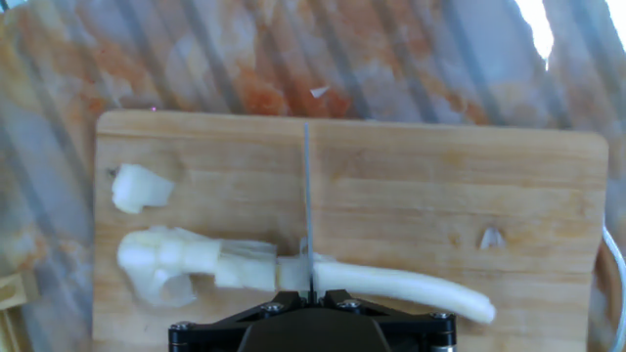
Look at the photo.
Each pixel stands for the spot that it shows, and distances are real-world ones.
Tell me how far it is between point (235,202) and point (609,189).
25.2 centimeters
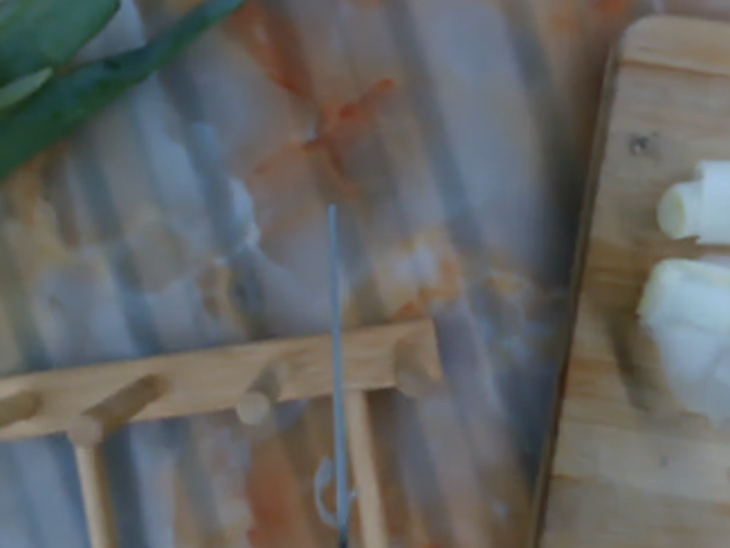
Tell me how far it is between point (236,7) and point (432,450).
17.1 centimeters
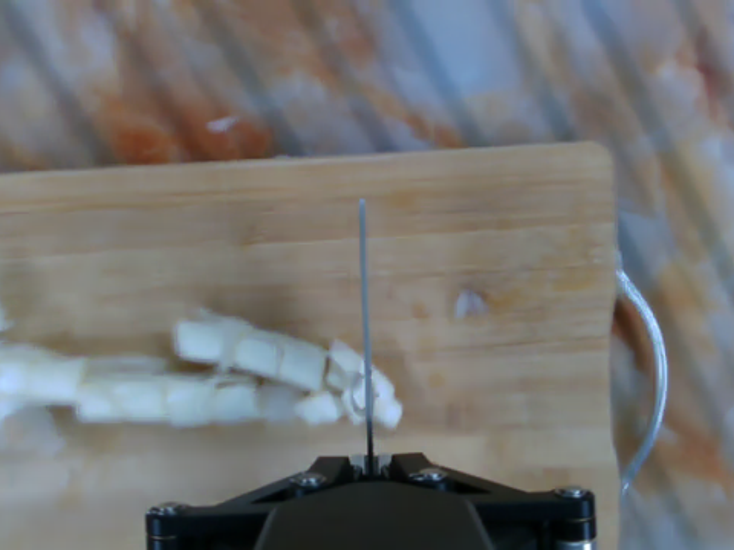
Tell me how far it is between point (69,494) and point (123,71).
20.5 centimeters
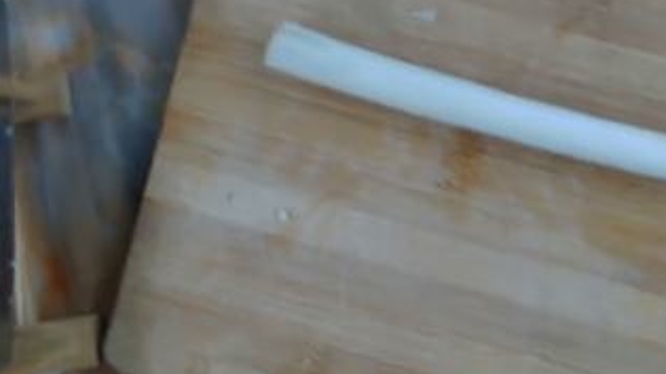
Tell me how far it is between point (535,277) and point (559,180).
4.4 centimeters
